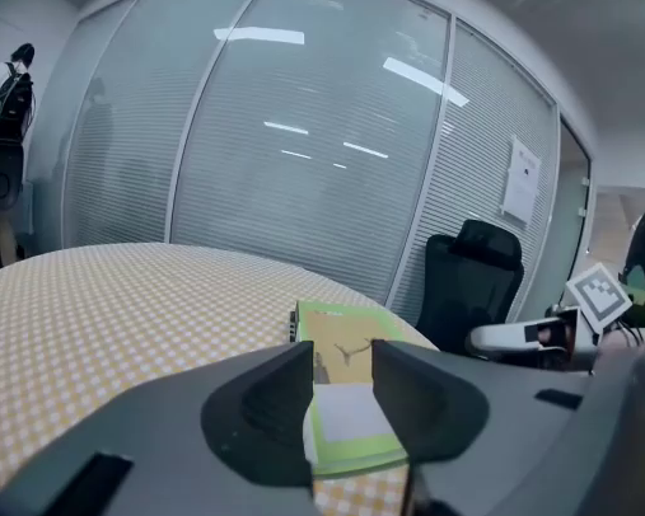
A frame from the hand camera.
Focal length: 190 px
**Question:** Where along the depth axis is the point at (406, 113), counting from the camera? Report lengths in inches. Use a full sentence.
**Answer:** The photo places the point at (406, 113) at a depth of 26.8 inches.

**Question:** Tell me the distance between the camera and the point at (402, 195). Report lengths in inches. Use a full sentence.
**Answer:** Along the camera's viewing axis, the point at (402, 195) is 30.6 inches out.

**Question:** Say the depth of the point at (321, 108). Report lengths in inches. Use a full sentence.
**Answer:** Seen from the camera, the point at (321, 108) lies at a depth of 26.4 inches.

